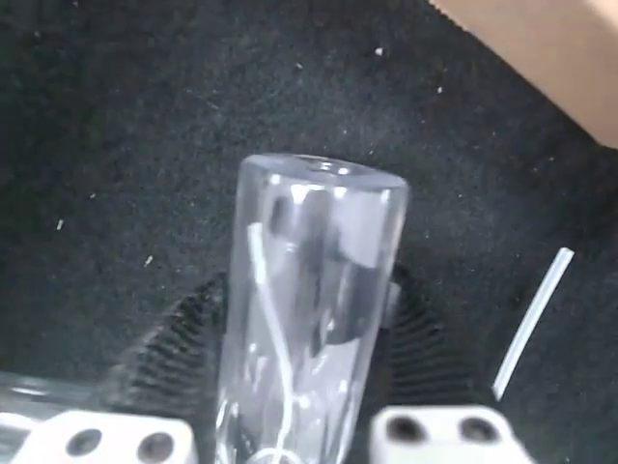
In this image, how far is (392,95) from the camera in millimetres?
126

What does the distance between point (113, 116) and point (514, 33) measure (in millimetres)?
108

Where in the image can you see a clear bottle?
(309, 233)

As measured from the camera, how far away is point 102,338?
0.148 meters

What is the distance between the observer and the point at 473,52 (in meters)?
0.122

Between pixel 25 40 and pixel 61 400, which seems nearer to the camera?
pixel 25 40

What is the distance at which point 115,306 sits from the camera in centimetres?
14.4

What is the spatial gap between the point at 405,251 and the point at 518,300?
4.1 centimetres

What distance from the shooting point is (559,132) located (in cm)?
12.9

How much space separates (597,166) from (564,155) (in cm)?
1.1

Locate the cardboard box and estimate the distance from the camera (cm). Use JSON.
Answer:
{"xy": [541, 49], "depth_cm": 10.1}

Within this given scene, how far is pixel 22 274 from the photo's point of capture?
141 mm

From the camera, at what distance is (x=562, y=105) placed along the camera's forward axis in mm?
122

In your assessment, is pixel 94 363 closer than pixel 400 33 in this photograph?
No

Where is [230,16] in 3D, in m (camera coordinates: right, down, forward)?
(-0.020, -0.057, 0.120)

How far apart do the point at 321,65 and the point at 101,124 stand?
0.215 feet

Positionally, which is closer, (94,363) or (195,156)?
(195,156)

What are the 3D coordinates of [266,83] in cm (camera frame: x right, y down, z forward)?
(-1.1, -4.1, 12.4)

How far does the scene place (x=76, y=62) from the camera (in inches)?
4.85
